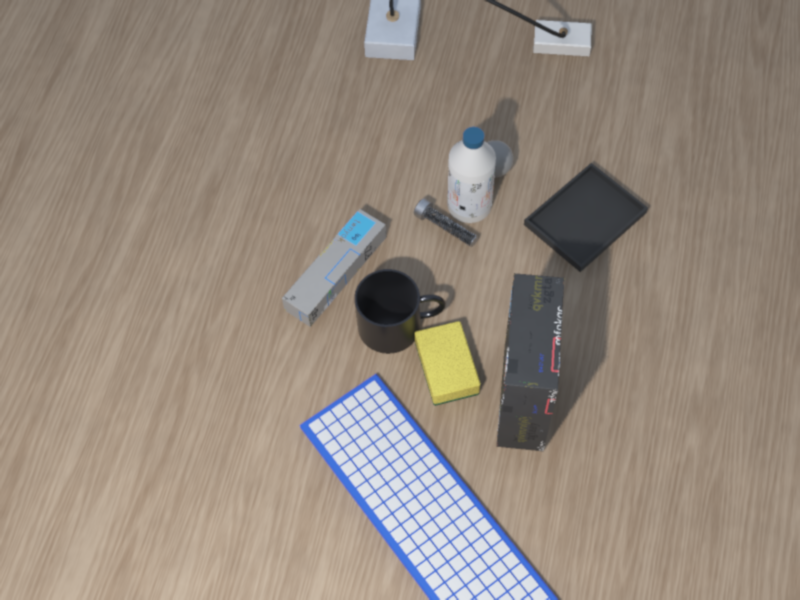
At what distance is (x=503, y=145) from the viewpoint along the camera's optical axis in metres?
1.787

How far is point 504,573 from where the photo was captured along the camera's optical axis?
151.5cm

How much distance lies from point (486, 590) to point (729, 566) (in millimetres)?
319

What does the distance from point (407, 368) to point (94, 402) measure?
44.3 centimetres

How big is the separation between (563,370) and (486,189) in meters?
0.286

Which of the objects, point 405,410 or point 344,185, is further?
point 344,185

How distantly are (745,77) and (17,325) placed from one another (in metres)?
1.198

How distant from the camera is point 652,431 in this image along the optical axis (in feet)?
5.313

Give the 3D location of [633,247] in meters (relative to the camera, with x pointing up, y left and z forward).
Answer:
(0.078, -0.348, 1.759)

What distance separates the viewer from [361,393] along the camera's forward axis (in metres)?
1.637

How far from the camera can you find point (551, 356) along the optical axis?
1448 millimetres

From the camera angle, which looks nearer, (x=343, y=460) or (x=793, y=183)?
(x=343, y=460)

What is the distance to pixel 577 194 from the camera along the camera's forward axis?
5.913 ft

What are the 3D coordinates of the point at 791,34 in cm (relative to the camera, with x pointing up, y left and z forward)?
(43.8, -64.6, 194.6)

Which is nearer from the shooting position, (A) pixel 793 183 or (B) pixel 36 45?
(A) pixel 793 183

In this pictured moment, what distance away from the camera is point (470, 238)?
5.729ft

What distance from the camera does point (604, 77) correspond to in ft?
6.273
